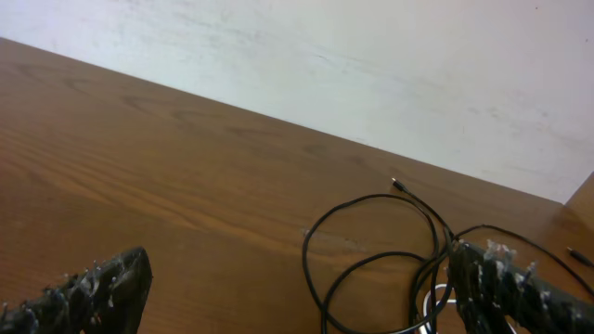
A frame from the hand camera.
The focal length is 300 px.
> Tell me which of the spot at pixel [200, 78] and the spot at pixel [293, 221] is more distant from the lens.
The spot at pixel [200, 78].
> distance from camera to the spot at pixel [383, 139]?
Approximately 0.618 m.
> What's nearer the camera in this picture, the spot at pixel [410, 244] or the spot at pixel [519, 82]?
The spot at pixel [410, 244].
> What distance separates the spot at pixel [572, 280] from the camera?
Approximately 0.406 m.
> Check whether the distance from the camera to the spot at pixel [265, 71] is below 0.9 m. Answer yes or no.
Yes.
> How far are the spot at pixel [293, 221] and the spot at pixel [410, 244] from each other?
Approximately 0.155 m.
